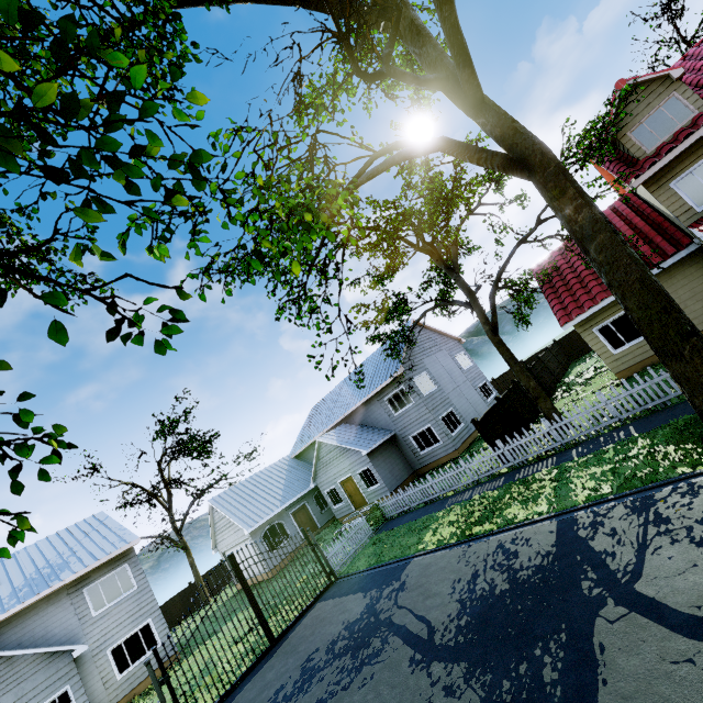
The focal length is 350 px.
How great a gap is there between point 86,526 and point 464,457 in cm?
2331

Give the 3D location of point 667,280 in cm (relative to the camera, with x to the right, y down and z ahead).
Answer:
(1242, -279, 1383)

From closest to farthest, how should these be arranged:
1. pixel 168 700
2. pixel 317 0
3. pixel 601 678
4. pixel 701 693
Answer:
pixel 701 693 < pixel 601 678 < pixel 317 0 < pixel 168 700

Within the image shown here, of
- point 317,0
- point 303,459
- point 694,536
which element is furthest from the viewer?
point 303,459

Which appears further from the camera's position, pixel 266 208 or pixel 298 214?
pixel 266 208

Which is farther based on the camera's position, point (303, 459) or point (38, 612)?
point (303, 459)

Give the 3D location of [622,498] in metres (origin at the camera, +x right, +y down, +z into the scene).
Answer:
(6.16, 3.34, 8.00)

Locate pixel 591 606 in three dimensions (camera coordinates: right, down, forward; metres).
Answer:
(3.92, 4.17, 5.74)

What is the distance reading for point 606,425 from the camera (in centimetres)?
1159

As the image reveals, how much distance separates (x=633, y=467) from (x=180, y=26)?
12554 mm

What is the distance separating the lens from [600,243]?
8.20m

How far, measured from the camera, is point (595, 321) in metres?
15.5

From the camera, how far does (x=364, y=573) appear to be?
13.8 meters

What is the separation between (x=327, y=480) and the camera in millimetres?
25094

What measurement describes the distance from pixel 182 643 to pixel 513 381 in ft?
82.2

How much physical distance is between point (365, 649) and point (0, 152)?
1113cm

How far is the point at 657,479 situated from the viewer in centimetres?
774

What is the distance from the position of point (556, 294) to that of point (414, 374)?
9701mm

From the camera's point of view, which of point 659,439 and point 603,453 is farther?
point 603,453

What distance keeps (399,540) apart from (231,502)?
15963 mm

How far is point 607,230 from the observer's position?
8.16 metres

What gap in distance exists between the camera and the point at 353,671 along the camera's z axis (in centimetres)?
820

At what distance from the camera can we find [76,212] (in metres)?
1.91
